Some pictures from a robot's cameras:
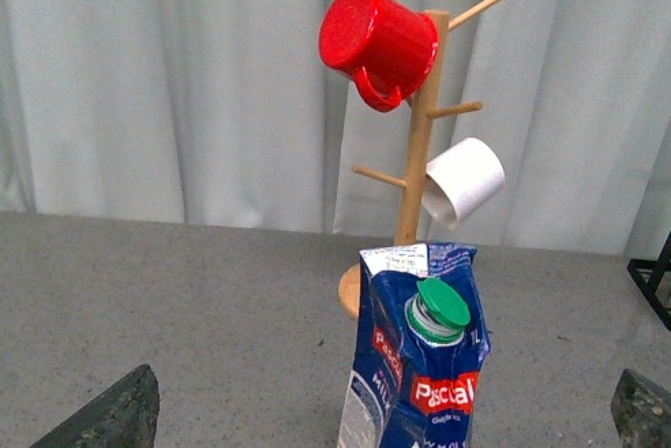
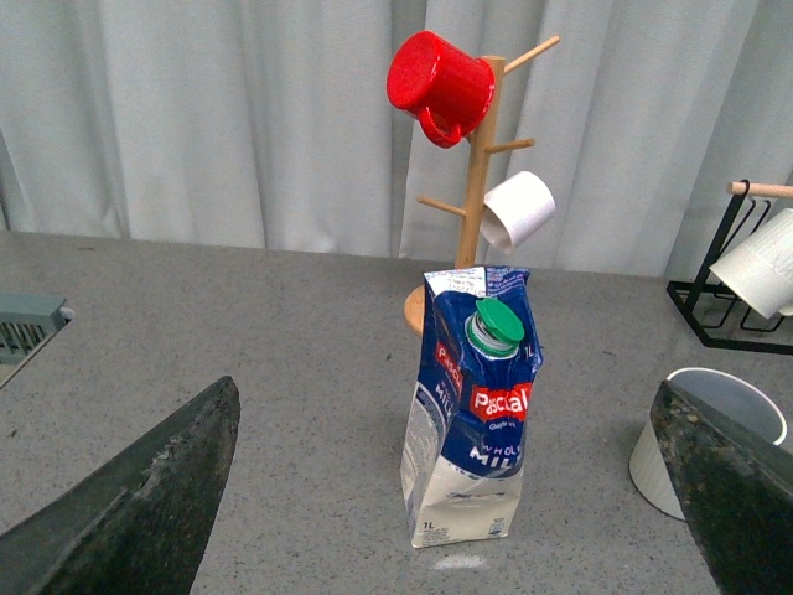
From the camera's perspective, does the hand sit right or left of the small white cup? left
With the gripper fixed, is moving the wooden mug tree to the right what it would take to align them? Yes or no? no
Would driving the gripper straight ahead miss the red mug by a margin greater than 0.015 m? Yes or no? yes
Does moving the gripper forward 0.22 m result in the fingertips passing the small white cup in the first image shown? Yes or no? no
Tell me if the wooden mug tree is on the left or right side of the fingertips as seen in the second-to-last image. right
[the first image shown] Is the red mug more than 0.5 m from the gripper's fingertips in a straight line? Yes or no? no
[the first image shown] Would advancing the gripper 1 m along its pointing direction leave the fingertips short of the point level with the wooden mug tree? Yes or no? no
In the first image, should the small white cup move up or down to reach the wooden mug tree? up
